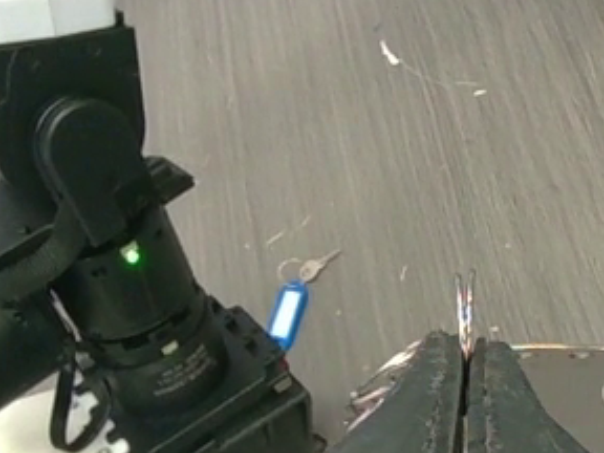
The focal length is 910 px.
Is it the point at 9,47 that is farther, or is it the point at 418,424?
the point at 9,47

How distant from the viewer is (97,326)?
0.39 metres

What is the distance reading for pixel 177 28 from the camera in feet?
2.65

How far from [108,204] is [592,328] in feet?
0.83

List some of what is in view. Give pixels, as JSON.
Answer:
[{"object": "keyring", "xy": [290, 309]}]

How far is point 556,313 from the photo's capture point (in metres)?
0.47

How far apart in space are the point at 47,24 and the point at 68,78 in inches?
0.78

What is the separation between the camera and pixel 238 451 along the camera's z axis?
1.411ft

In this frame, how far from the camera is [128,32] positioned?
345 mm

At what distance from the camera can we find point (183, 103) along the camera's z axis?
75.9cm

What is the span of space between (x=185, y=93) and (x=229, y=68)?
0.151ft

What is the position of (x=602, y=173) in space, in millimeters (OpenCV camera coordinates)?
(169, -30, 490)

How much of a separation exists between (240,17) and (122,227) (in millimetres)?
431

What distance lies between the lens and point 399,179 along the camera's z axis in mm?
583

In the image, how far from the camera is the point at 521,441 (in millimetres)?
94

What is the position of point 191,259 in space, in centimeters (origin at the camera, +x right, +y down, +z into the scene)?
(-7.5, 2.4, 67.9)
